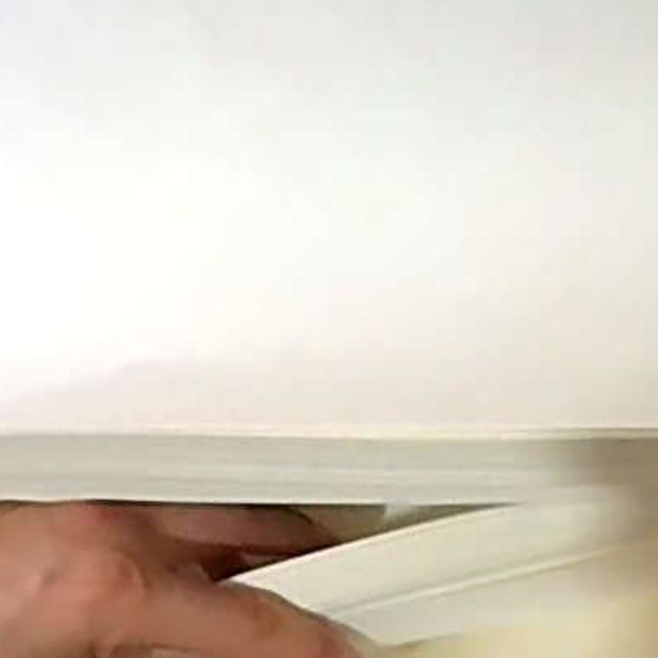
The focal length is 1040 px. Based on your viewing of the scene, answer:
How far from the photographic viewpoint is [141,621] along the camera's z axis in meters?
0.325

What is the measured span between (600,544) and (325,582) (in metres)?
0.088

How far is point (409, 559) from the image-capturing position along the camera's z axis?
1.082 ft

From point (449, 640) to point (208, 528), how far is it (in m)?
0.101

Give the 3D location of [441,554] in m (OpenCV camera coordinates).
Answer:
(0.036, 0.071, 0.327)

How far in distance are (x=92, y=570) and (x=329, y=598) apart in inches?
2.98

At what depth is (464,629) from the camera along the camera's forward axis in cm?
37.1

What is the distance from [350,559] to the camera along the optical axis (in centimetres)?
33.2

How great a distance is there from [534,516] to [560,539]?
1.5cm

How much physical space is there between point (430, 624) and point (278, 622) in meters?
0.060

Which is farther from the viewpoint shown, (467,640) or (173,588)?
(467,640)

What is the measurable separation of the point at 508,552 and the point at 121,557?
0.120 m

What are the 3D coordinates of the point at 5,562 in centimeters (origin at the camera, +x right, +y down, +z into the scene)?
(-9.7, 7.0, 32.4)

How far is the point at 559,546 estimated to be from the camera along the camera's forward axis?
321 millimetres

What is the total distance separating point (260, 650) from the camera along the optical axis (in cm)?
33.3

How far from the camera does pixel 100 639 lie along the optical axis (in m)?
0.322

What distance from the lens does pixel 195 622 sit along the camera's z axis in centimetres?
32.8

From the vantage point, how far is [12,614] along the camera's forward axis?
12.43 inches

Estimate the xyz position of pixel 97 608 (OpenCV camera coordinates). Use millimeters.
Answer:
(-69, 83, 320)
